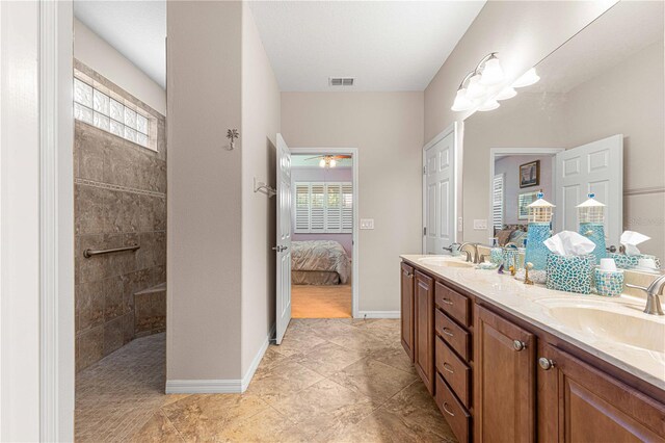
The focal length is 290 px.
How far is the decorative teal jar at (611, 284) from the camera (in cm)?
116.1
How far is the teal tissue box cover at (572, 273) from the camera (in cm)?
125.0
